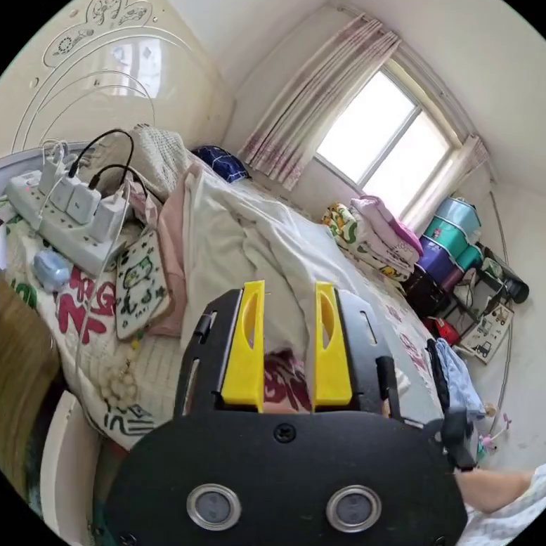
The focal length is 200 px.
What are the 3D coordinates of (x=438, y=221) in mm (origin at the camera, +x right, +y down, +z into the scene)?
(2210, -718, 2035)

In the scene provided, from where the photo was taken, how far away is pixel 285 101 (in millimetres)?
1618

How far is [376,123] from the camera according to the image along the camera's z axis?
6.227ft

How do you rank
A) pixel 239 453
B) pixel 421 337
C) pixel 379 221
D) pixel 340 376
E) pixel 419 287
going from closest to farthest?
pixel 239 453 → pixel 340 376 → pixel 421 337 → pixel 379 221 → pixel 419 287

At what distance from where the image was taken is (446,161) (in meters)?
1.964

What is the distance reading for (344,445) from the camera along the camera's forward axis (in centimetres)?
3.9

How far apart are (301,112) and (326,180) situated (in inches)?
33.07

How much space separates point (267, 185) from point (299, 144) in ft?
1.909

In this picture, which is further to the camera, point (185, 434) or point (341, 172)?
point (341, 172)

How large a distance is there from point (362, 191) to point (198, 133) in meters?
1.970

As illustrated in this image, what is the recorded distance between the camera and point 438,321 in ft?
6.346

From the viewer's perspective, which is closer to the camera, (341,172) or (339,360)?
(339,360)

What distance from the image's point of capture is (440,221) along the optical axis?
1996 millimetres

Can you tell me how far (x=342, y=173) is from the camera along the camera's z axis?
2.138 metres

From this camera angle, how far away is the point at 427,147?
77.82 inches

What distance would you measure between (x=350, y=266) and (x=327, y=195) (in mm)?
1193

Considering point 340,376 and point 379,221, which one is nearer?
point 340,376

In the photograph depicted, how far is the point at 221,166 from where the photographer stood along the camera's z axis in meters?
1.322

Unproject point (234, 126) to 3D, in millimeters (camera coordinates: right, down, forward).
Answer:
(-452, -1613, 1817)

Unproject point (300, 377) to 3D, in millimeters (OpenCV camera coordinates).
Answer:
(54, 215, 370)

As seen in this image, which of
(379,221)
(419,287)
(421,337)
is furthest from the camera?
(419,287)

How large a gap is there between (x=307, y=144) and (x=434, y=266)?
2089 mm

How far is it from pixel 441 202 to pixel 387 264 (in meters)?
1.528
